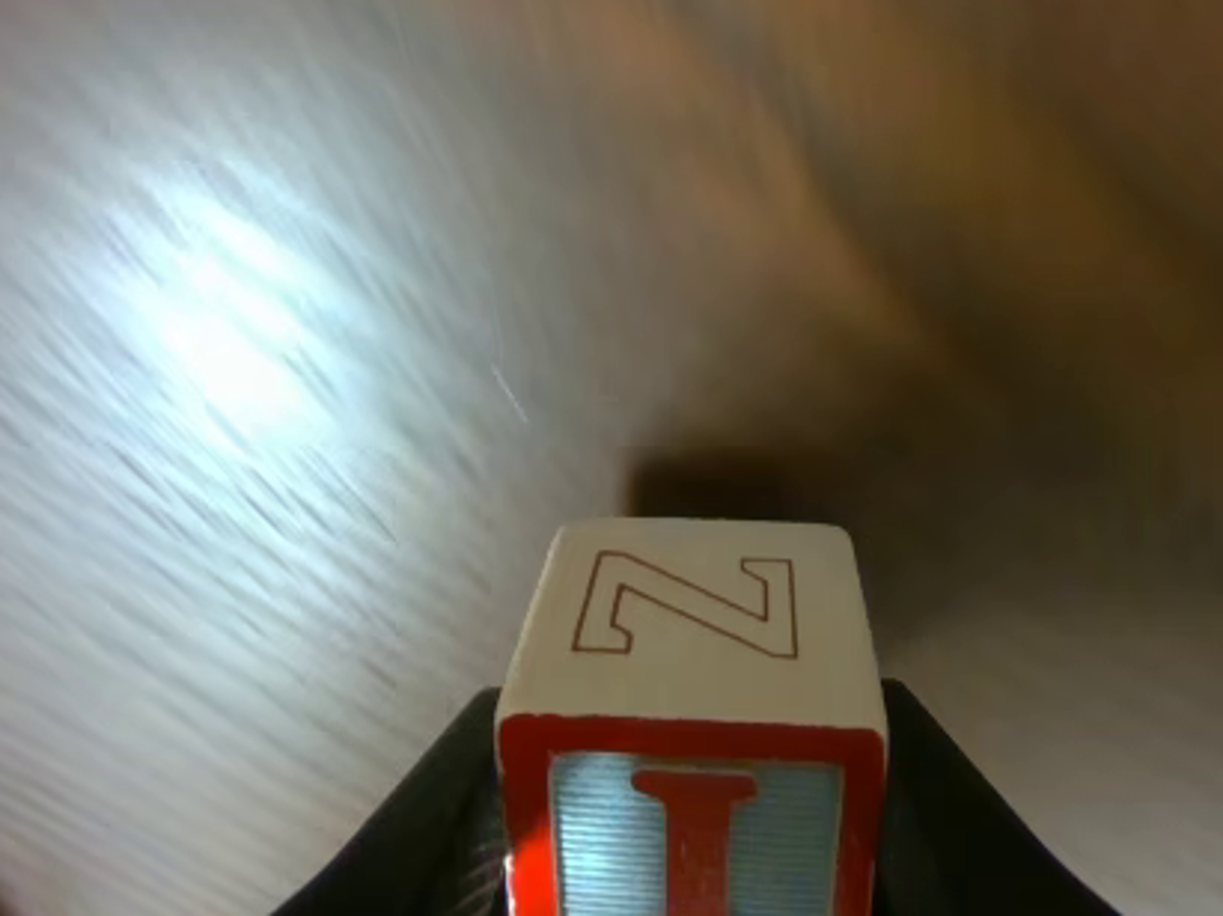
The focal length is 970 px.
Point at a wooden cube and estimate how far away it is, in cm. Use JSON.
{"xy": [691, 712], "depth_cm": 7.3}
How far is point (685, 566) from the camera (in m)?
0.09
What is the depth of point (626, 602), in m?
0.09
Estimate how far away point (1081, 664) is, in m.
0.11
